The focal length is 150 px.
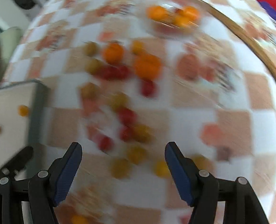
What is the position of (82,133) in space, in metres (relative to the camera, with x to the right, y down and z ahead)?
(-0.080, 0.032, 0.201)

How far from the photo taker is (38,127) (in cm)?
20.6

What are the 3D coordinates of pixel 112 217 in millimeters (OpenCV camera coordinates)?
(-30, 144, 159)

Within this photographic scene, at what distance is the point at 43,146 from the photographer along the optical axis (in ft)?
0.670

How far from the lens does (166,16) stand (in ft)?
0.705

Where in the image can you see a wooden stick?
[257, 52]

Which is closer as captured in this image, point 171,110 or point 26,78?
point 171,110

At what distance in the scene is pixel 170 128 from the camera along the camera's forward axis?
185 millimetres

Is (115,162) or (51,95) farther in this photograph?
(51,95)

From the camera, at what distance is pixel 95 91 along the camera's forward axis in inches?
8.07

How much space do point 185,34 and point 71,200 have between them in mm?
317

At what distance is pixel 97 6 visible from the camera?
29.4 cm

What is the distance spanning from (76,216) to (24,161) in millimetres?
110

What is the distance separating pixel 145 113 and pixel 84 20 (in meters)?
0.274

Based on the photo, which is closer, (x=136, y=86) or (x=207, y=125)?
(x=207, y=125)

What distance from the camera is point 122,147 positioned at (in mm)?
187

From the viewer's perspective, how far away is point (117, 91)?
8.33 inches
